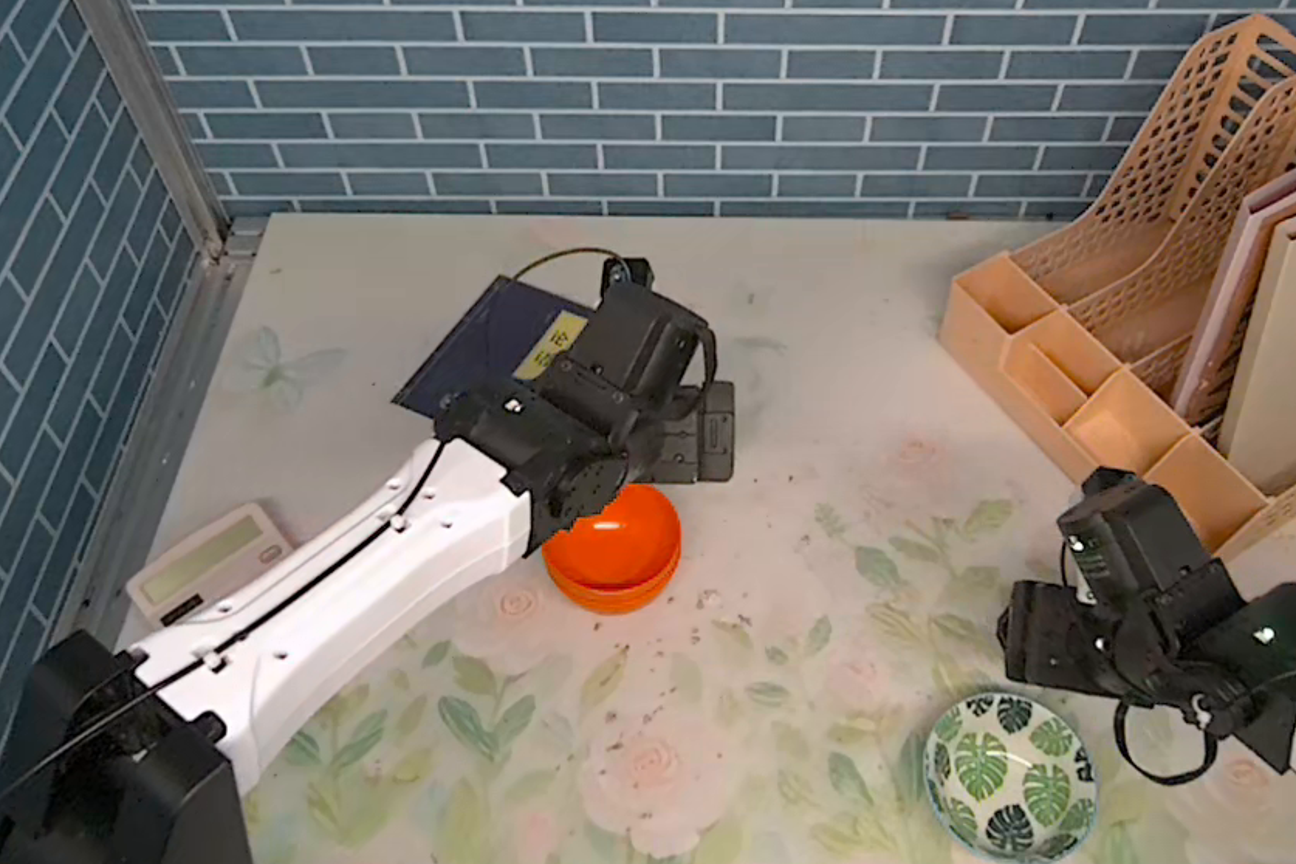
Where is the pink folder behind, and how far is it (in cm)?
(1206, 375), 93.9 cm
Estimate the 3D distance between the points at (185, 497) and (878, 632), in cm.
62.4
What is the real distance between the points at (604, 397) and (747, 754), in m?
0.393
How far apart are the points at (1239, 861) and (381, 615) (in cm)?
67.7
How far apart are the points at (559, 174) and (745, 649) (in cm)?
55.3
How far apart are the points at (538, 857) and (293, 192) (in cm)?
75.4
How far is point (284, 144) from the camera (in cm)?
119.7
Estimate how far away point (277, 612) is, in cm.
47.4
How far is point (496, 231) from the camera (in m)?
1.242
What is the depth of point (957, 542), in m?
0.992
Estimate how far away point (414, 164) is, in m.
1.211
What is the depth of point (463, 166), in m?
1.217
